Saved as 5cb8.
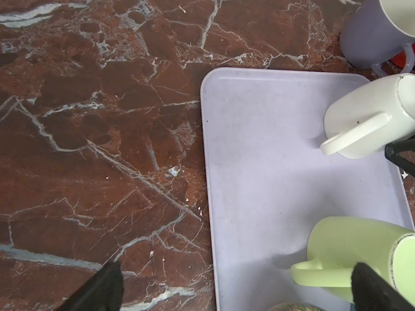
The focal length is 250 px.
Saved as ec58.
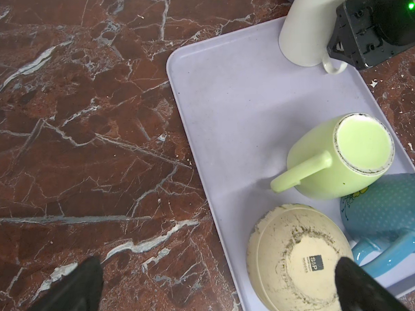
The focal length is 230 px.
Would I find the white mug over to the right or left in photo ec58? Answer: right
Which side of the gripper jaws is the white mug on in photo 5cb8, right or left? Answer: right
